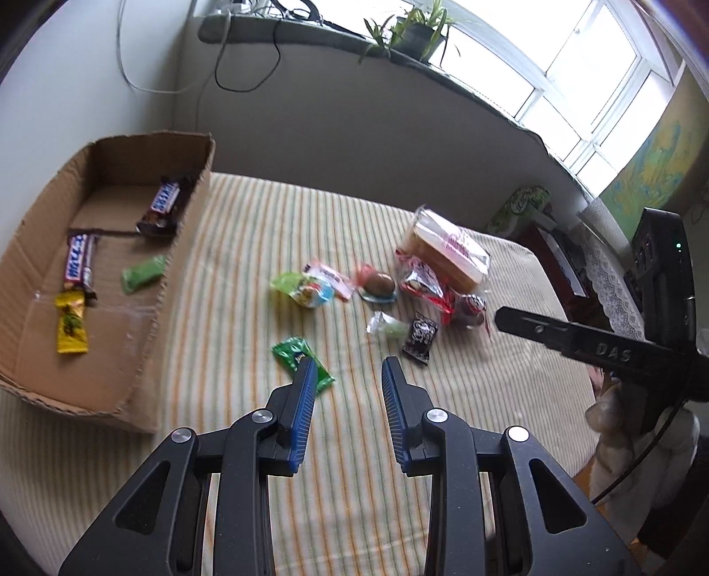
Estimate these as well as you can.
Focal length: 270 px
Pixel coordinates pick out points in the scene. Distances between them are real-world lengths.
| the point at x=203, y=431 to the point at x=496, y=173 dist | 94 centimetres. |
| depth reading for the point at x=480, y=296 | 28 centimetres. |
| Euclidean distance the point at x=333, y=126 to the point at x=413, y=136 | 21 centimetres. |
| extra camera distance the point at x=496, y=173 compared to the point at x=413, y=136 | 11 centimetres. |
| more remote of the point at x=248, y=270 and the point at x=203, y=431 | The point at x=248, y=270. |
| nearer to lens (the point at x=333, y=126 / the point at x=438, y=177) | The point at x=333, y=126. |
| direct distance the point at x=480, y=296–the point at x=248, y=270 | 24 centimetres. |
